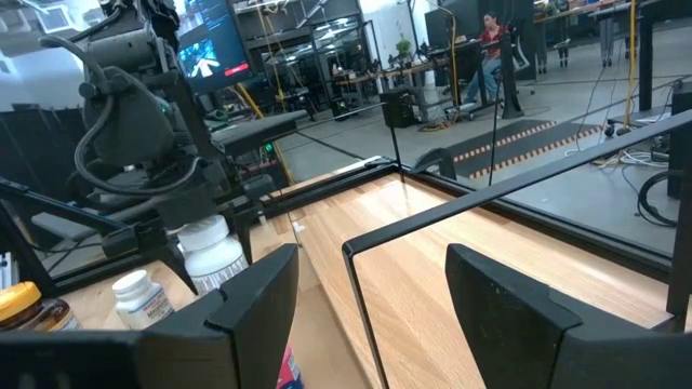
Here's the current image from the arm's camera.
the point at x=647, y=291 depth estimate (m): 0.297
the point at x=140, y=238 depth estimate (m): 0.356
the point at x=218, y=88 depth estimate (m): 1.101
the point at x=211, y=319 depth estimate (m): 0.060
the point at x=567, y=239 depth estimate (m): 0.388
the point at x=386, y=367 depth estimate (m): 0.261
